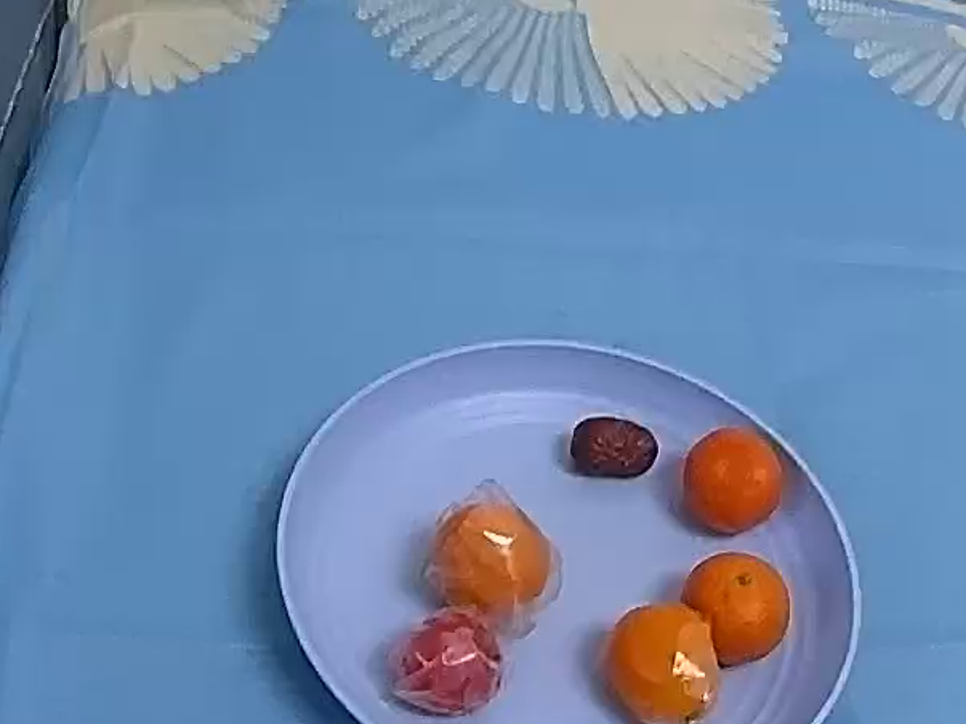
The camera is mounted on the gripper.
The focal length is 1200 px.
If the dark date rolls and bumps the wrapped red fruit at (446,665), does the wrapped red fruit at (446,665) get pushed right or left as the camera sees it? Left.
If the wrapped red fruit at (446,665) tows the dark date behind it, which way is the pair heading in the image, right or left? Left.
